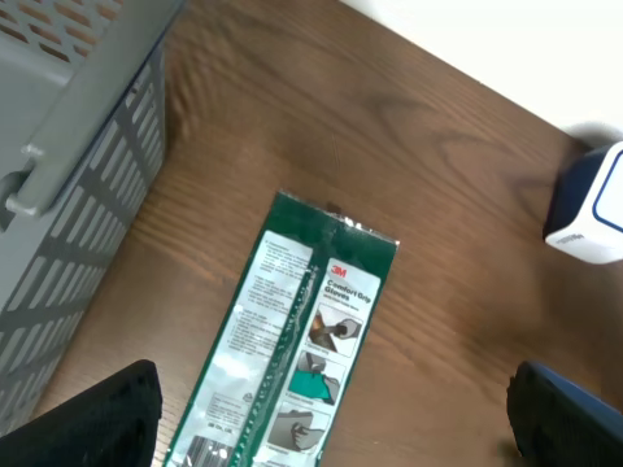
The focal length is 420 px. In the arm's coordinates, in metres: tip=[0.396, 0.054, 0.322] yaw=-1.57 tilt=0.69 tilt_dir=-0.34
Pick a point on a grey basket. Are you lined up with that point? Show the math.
Grey basket: at (9, 289)
Spot straight below the gripper: (239, 330)
Offset right in the picture ≈ -0.091 m
Offset up in the picture ≈ 0.022 m
Picture right, in the arm's axes = (cos(yaw), sin(yaw)) = (cos(-1.57), sin(-1.57)) = (0.001, -1.000)
Picture up, in the arm's axes = (-sin(yaw), cos(yaw)) = (1.000, 0.001)
Move = offset right · picture right + offset up · picture up = -0.091 · (0.001, -1.000) + 0.022 · (1.000, 0.001) = (0.022, 0.091) m
Goal = tip + move = (0.396, 0.054) + (0.022, 0.091) = (0.418, 0.145) m
Distance to move = √(0.022² + 0.091²) = 0.094 m
Lined up (within 0.02 m)? 0.094 ≥ 0.02, so no
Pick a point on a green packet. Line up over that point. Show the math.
Green packet: at (274, 378)
Spot straight below the gripper: (239, 330)
Offset right in the picture ≈ 0.034 m
Offset up in the picture ≈ -0.044 m
Picture right, in the arm's axes = (cos(yaw), sin(yaw)) = (cos(-1.57), sin(-1.57)) = (0.001, -1.000)
Picture up, in the arm's axes = (-sin(yaw), cos(yaw)) = (1.000, 0.001)
Move = offset right · picture right + offset up · picture up = 0.034 · (0.001, -1.000) + (-0.044) · (1.000, 0.001) = (-0.044, -0.034) m
Goal = tip + move = (0.396, 0.054) + (-0.044, -0.034) = (0.352, 0.020) m
Distance to move = √((-0.044)² + (-0.034)²) = 0.056 m
Lined up before moving (within 0.02 m)? 0.056 ≥ 0.02, so no
